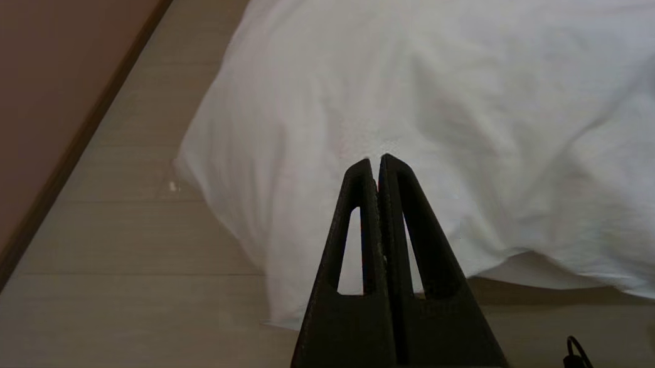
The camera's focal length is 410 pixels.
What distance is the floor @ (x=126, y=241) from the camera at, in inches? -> Depth: 37.1 in.
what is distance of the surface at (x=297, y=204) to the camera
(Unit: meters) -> The surface at (x=297, y=204) sits about 0.359 m away.
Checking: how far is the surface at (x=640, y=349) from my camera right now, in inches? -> The surface at (x=640, y=349) sits about 27.3 in away.
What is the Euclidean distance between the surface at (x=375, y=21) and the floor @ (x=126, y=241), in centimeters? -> I get 81.5 cm.
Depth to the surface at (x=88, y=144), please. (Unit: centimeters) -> Estimated at 116.1 cm.
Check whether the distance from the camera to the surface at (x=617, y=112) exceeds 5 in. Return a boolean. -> true
